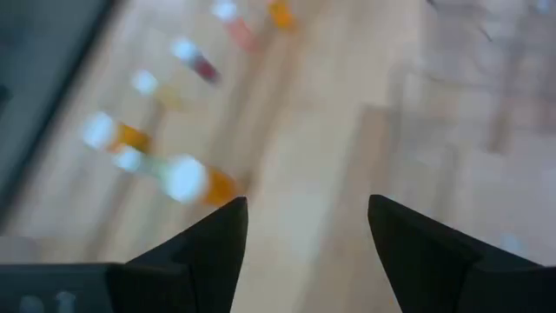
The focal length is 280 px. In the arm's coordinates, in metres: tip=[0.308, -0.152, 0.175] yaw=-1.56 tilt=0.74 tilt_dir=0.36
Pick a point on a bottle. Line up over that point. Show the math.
Bottle: pixel (186, 51)
Spot straight below the gripper: (348, 238)
Gap right in the picture ≈ -0.168 m
Gap up in the picture ≈ 0.216 m
Picture right, in the arm's axes = (cos(yaw), sin(yaw)) = (cos(-1.56), sin(-1.56)) = (0.011, -1.000)
Picture up, in the arm's axes = (-sin(yaw), cos(yaw)) = (1.000, 0.011)
Move = gap right · picture right + gap up · picture up = -0.168 · (0.011, -1.000) + 0.216 · (1.000, 0.011) = (0.214, 0.170) m
Target = tip + move = (0.308, -0.152) + (0.214, 0.170) = (0.522, 0.018) m
Length of the move = √(0.214² + 0.170²) = 0.273 m
Lined up before moving (within 0.02 m)? 0.273 ≥ 0.02, so no
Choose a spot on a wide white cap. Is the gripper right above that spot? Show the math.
Wide white cap: pixel (128, 159)
Spot straight below the gripper: (348, 238)
Gap right in the picture ≈ -0.231 m
Gap up in the picture ≈ 0.087 m
Picture right, in the arm's axes = (cos(yaw), sin(yaw)) = (cos(-1.56), sin(-1.56)) = (0.011, -1.000)
Picture up, in the arm's axes = (-sin(yaw), cos(yaw)) = (1.000, 0.011)
Move = gap right · picture right + gap up · picture up = -0.231 · (0.011, -1.000) + 0.087 · (1.000, 0.011) = (0.084, 0.232) m
Target = tip + move = (0.308, -0.152) + (0.084, 0.232) = (0.392, 0.080) m
Length of the move = √(0.084² + 0.232²) = 0.247 m
Lined up (within 0.02 m)? 0.247 ≥ 0.02, so no
